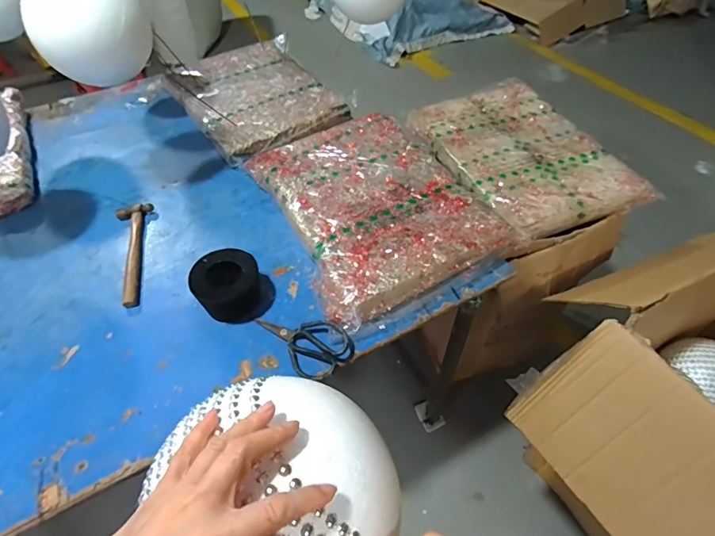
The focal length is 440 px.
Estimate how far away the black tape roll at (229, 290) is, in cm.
78.2
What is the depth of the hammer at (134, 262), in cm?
89.0
